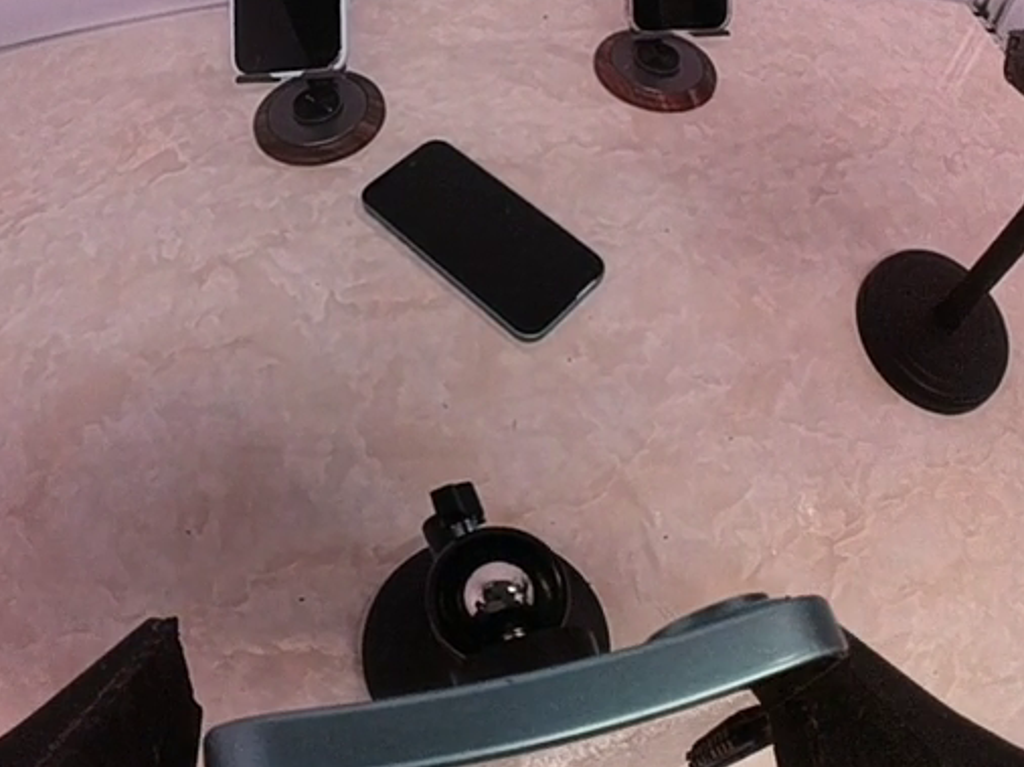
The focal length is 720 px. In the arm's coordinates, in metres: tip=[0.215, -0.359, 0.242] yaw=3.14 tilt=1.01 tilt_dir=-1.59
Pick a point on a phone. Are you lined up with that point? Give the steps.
Phone: pixel (498, 249)
Going straight down, the gripper lands at: (476, 669)
Offset right in the image ≈ 0.021 m
Offset up in the image ≈ 0.239 m
Image right, in the arm's axes = (cos(yaw), sin(yaw)) = (cos(3.14), sin(3.14)) = (-1.000, 0.002)
Image up, in the arm's axes = (-sin(yaw), cos(yaw)) = (-0.002, -1.000)
Move = offset right × image right + offset up × image up = 0.021 × (-1.000, 0.002) + 0.239 × (-0.002, -1.000) = (-0.021, -0.239) m
Goal = tip + move = (0.215, -0.359) + (-0.021, -0.239) = (0.194, -0.598) m
Distance to move = √((-0.021)² + (-0.239)²) = 0.240 m
Lined up (within 0.02 m)? 0.240 ≥ 0.02, so no
